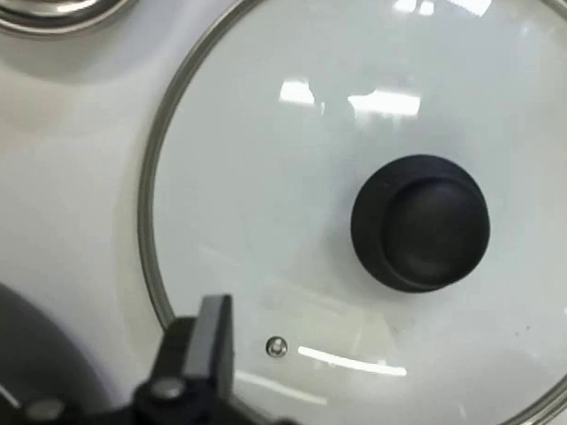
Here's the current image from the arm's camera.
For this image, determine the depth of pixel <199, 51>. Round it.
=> About 0.32 meters.
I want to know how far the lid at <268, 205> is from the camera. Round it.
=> About 0.33 meters.
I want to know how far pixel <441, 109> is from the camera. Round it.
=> About 0.33 meters.
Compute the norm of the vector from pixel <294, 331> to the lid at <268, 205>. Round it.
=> About 0.06 meters.
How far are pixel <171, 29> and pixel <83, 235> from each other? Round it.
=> About 0.10 meters.
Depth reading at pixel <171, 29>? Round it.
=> About 0.32 meters.
